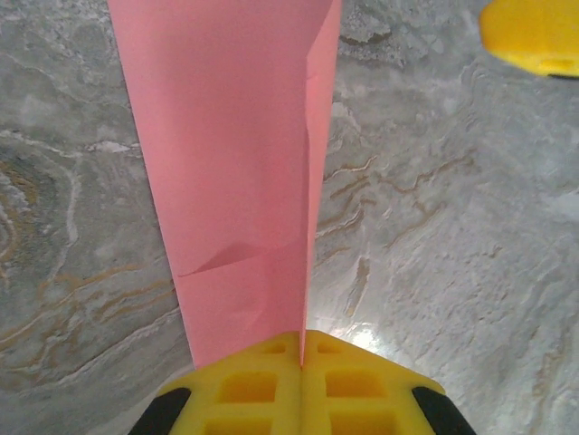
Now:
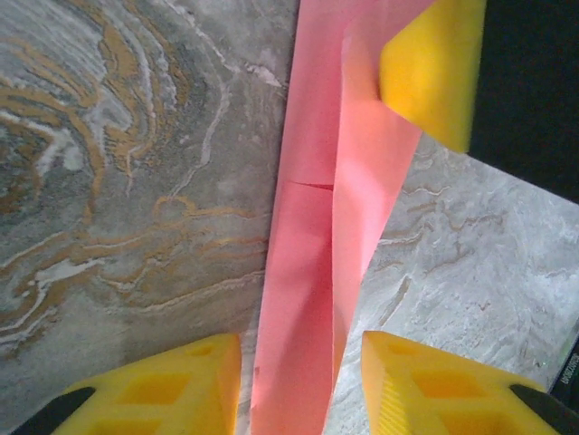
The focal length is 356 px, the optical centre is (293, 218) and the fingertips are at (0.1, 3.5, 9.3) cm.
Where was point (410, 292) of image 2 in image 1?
[374, 272]
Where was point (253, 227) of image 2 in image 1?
[148, 275]
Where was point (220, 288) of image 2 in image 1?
[133, 339]
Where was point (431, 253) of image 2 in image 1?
[385, 225]
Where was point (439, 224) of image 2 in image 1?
[381, 194]
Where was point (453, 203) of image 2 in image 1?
[391, 168]
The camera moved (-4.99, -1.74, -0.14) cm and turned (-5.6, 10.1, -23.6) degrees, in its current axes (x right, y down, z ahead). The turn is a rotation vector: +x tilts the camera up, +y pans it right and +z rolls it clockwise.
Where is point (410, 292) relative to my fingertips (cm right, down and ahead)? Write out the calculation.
In image 1: (374, 272)
Lens distortion: small
With the camera's turn undone = (374, 272) rotated by (5.6, -10.1, 23.6) degrees = (291, 251)
Shift in x = 291 − 410 = -119 px
Pixels from centre = 291 − 293 = -2 px
Depth = (focal length × move right − pixels from centre × move ahead) / shift = (356 × (-4.99) − (-2) × (-0.14)) / (-119) = (-1776.44 − 0.28) / (-119) = -1776.72 / (-119) = 14.9 cm
Right of the camera = (x − centre x) × depth / focal length = (410 − 293) × 14.9 / 356 = 4.9 cm
Down from the camera = (y − centre y) × depth / focal length = (292 − 218) × 14.9 / 356 = 3.1 cm
From the fingertips = (right, down, depth) − fingertips = (4.9, 3.1, 14.9) − (0.1, 3.5, 9.3) = (4.8, -0.4, 5.6) cm
Would closing now pinch that exact spot? no
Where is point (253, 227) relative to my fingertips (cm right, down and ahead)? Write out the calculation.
In image 1: (148, 275)
Lens distortion: small
With the camera's turn undone = (148, 275) rotated by (5.6, -10.1, 23.6) degrees = (66, 162)
Shift in x = 66 − 253 = -187 px
Pixels from centre = 66 − 293 = -227 px
Depth = (focal length × move right − pixels from centre × move ahead) / shift = (356 × (-4.99) − (-227) × (-0.14)) / (-187) = (-1776.44 − 31.78) / (-187) = -1808.22 / (-187) = 9.7 cm
Right of the camera = (x − centre x) × depth / focal length = (253 − 293) × 9.7 / 356 = -1.1 cm
Down from the camera = (y − centre y) × depth / focal length = (227 − 218) × 9.7 / 356 = 0.2 cm
From the fingertips = (right, down, depth) − fingertips = (-1.1, 0.2, 9.7) − (0.1, 3.5, 9.3) = (-1.2, -3.3, 0.4) cm
Would closing now pinch that exact spot? no
